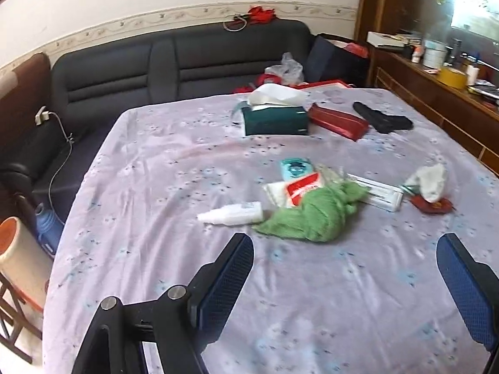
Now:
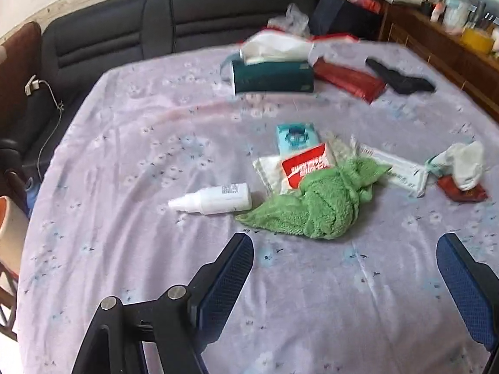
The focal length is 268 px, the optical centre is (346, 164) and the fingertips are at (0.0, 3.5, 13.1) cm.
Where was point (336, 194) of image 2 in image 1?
[328, 206]
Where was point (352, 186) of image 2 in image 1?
[340, 201]
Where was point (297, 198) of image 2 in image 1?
[298, 210]
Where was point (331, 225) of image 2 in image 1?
[325, 228]
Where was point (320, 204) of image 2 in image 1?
[316, 212]
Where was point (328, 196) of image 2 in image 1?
[322, 207]
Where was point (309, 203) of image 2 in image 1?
[308, 212]
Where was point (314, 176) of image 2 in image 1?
[310, 193]
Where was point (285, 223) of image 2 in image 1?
[290, 228]
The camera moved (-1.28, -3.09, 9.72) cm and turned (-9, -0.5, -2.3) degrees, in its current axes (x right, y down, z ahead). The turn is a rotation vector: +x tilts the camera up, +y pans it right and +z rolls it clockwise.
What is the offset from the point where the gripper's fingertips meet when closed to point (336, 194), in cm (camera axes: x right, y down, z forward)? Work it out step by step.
In image 1: (328, 206)
Lens distortion: small
Without the rotation = (328, 206) rotated by (9, 0.5, 2.3) degrees = (330, 163)
Shift in y = 163 - 194 = -31 px
Pixels from centre = 163 - 164 = -1 px
Depth = (focal length * move down - pixels from centre * move ahead) / shift = (268 * (-3.09) - (-1) * 9.72) / (-31) = (-828.12 - (-9.72)) / (-31) = -818.4 / (-31) = 26.4 cm
Right of the camera = (x - centre x) * depth / focal length = (336 - 346) * 26.4 / 268 = -1.0 cm
Down from the camera = (y - centre y) * depth / focal length = (194 - 164) * 26.4 / 268 = 3.0 cm
Offset = (right, down, depth) - fingertips = (-1.0, 3.0, 26.4) - (0.0, 3.5, 13.1) = (-1.0, -0.5, 13.3) cm
Is that point where the fingertips would close? no
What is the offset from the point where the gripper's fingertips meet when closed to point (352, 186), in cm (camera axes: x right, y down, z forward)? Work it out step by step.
In image 1: (340, 201)
Lens distortion: small
Without the rotation = (340, 201) rotated by (9, 0.5, 2.3) degrees = (342, 158)
Shift in y = 158 - 186 = -28 px
Pixels from centre = 158 - 164 = -6 px
Depth = (focal length * move down - pixels from centre * move ahead) / shift = (268 * (-3.09) - (-6) * 9.72) / (-28) = (-828.12 - (-58.32)) / (-28) = -769.8 / (-28) = 27.5 cm
Right of the camera = (x - centre x) * depth / focal length = (352 - 346) * 27.5 / 268 = 0.6 cm
Down from the camera = (y - centre y) * depth / focal length = (186 - 164) * 27.5 / 268 = 2.3 cm
Offset = (right, down, depth) - fingertips = (0.6, 2.3, 27.5) - (0.0, 3.5, 13.1) = (0.6, -1.2, 14.4) cm
Is that point where the fingertips would close? no
